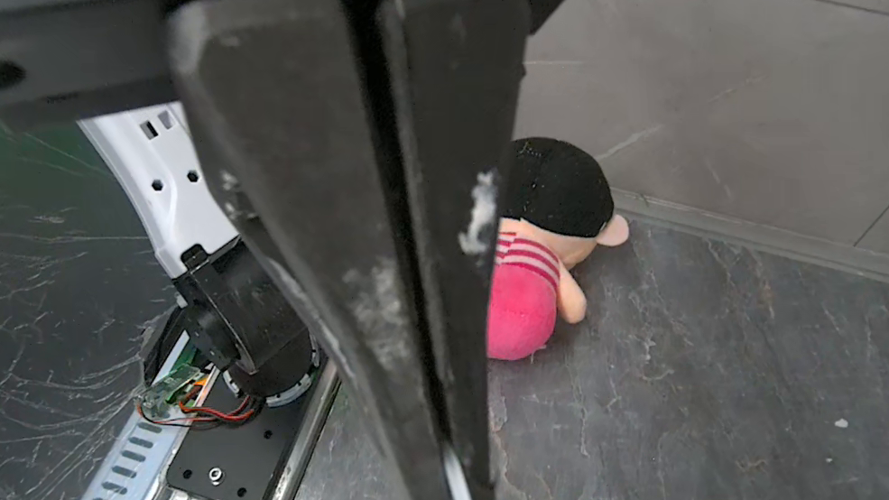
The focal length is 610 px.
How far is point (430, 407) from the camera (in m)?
0.093
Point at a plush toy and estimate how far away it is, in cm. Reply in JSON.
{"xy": [559, 210], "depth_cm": 46.7}
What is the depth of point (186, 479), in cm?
41.1
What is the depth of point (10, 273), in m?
0.499
